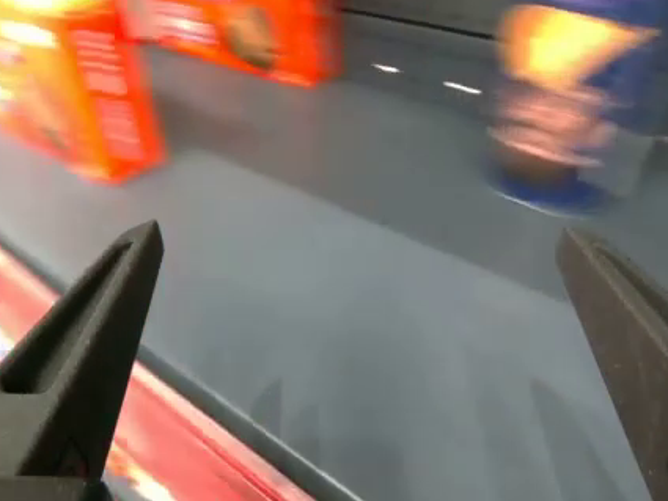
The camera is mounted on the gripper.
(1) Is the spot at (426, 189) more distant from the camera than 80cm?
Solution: No
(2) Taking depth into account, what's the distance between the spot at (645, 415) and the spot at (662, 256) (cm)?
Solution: About 24cm
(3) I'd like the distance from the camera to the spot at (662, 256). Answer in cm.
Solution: About 30cm
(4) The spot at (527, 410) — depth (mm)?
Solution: About 222mm
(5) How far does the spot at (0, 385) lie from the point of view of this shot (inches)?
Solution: About 3in
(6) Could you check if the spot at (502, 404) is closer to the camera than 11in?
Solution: Yes
